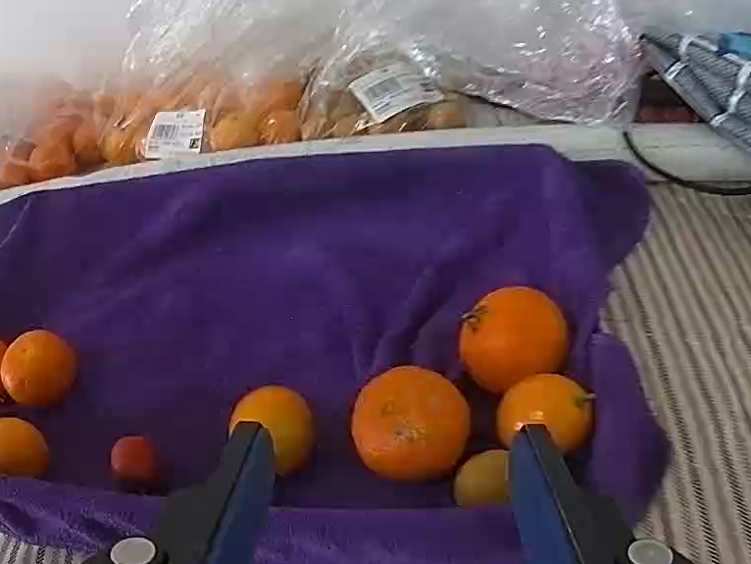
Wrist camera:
Which side of the image, right or left, is farther from the small red fruit seen at (135, 465)? -> right
If you traced a finger across the picture starting from its right side, would it hit the small red fruit seen at (135, 465) after the orange seen at (408, 416)? -> yes
